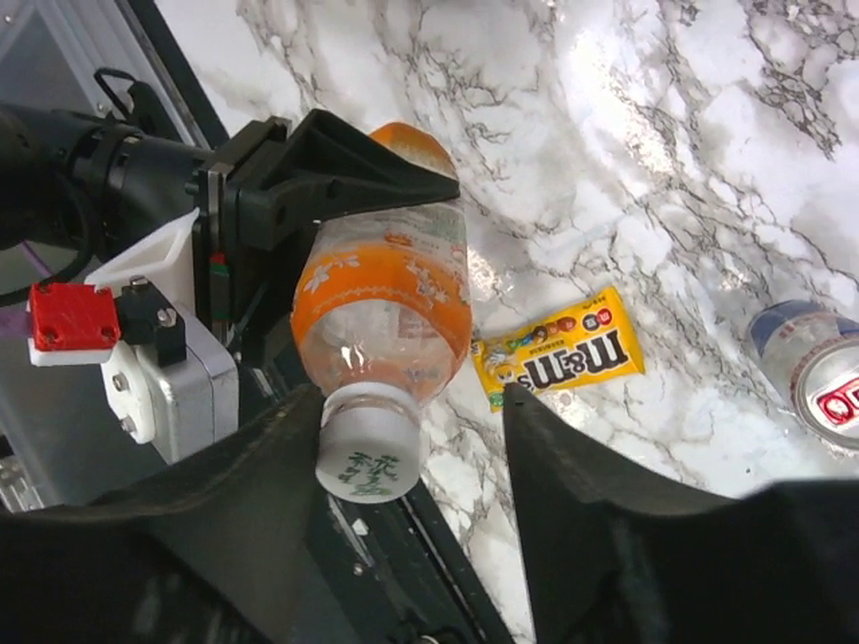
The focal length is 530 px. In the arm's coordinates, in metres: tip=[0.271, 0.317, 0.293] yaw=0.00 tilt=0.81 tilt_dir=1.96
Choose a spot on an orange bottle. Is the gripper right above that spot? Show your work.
Orange bottle: at (380, 311)
Going straight down, the gripper lands at: (459, 364)
Error right in the picture ~ -0.020 m
Error up in the picture ~ 0.020 m
Picture right, in the arm's axes = (cos(yaw), sin(yaw)) = (cos(0.00), sin(0.00)) = (1.000, 0.000)
Picture up, in the arm's axes = (-sin(yaw), cos(yaw)) = (0.000, 1.000)
Move = error right * picture right + error up * picture up = -0.020 * (1.000, 0.000) + 0.020 * (0.000, 1.000) = (-0.020, 0.020) m
Goal = tip + move = (0.271, 0.317) + (-0.020, 0.020) = (0.251, 0.337) m
Length of the move = sqrt((-0.020)**2 + 0.020**2) = 0.028 m
Lined up (within 0.02 m)? 0.028 >= 0.02, so no
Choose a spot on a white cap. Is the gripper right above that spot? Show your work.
White cap: at (368, 463)
Going straight down, the gripper lands at: (459, 364)
Error right in the picture ~ -0.009 m
Error up in the picture ~ -0.018 m
Picture right, in the arm's axes = (cos(yaw), sin(yaw)) = (cos(0.00), sin(0.00)) = (1.000, 0.000)
Picture up, in the arm's axes = (-sin(yaw), cos(yaw)) = (0.000, 1.000)
Move = error right * picture right + error up * picture up = -0.009 * (1.000, 0.000) + (-0.018) * (0.000, 1.000) = (-0.009, -0.018) m
Goal = tip + move = (0.271, 0.317) + (-0.009, -0.018) = (0.262, 0.299) m
Length of the move = sqrt((-0.009)**2 + (-0.018)**2) = 0.02012 m
Lined up (within 0.02 m)? 0.02012 >= 0.02, so no
